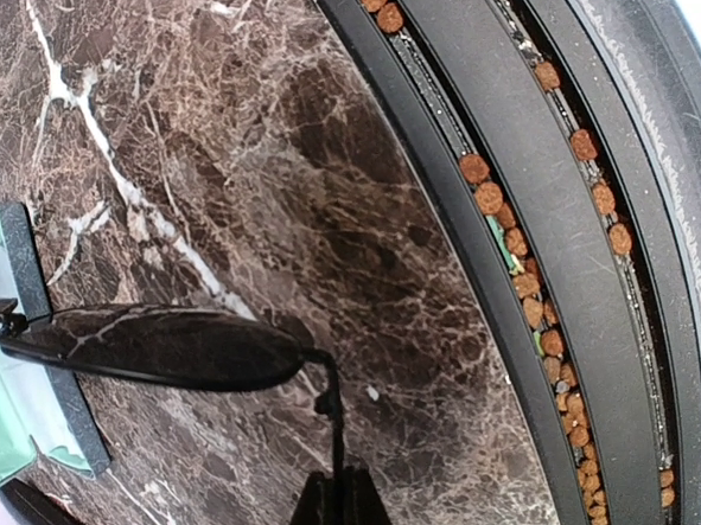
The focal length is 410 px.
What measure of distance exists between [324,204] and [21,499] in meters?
0.39

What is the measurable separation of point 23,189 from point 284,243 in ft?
0.51

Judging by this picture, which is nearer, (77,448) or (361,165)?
(361,165)

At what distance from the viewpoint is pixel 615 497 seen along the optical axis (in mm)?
107

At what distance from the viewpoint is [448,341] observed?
0.371 ft

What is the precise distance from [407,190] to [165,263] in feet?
0.29

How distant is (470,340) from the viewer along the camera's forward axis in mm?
111

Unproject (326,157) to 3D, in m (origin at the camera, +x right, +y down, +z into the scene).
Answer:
(-0.006, -0.029, 0.111)

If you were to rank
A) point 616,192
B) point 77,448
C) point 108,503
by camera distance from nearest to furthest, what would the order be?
1. point 616,192
2. point 77,448
3. point 108,503

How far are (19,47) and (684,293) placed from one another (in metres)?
0.29

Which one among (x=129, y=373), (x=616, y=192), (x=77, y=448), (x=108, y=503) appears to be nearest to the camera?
(x=129, y=373)

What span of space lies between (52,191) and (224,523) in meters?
0.18

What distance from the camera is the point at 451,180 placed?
0.10 metres

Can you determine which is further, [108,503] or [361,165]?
[108,503]

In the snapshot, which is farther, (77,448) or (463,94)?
(77,448)

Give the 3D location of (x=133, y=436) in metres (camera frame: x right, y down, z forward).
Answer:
(-0.110, 0.089, 0.174)

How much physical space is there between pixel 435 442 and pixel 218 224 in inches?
3.96

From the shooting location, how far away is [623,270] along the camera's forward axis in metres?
0.10

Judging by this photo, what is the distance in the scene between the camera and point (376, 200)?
0.360 ft

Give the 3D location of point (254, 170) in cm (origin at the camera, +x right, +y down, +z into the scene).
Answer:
(-2.9, -2.8, 11.8)

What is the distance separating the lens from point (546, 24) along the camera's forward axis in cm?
8.3

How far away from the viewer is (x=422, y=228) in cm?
10.8

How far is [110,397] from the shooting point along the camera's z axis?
172mm
